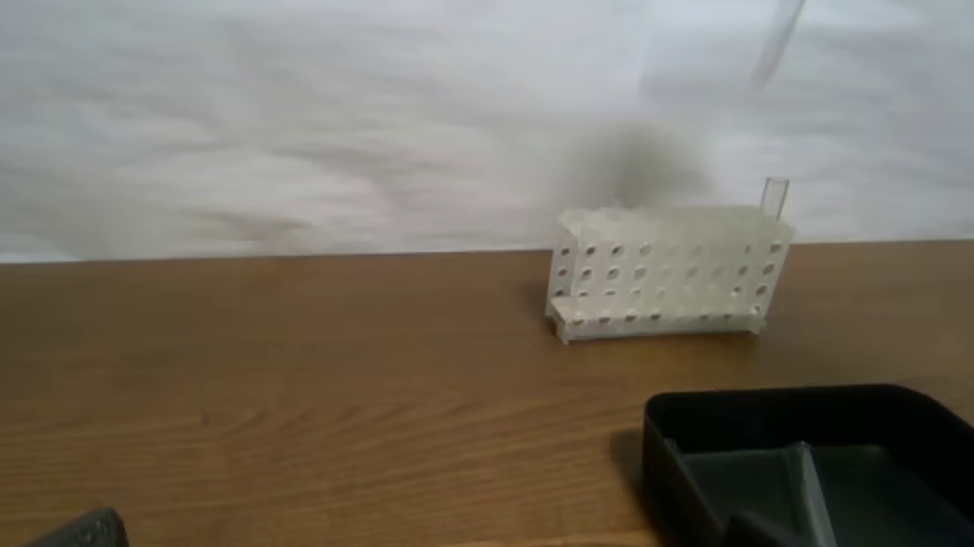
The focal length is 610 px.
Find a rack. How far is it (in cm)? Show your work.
Location: (667, 277)
Opposite edges: (550, 266), (785, 254)
Size in pixels = √((785 − 550)² + (266 − 254)²) = 235 px
Real size ≈ 18.8 cm
Distance = focal length × real size ÷ size in pixels = 610 × 18.8 ÷ 235 = 48.8 cm
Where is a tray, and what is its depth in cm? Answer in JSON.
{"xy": [821, 491], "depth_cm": 35.0}
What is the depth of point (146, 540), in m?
0.313
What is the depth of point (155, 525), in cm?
32.2
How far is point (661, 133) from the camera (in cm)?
61.1
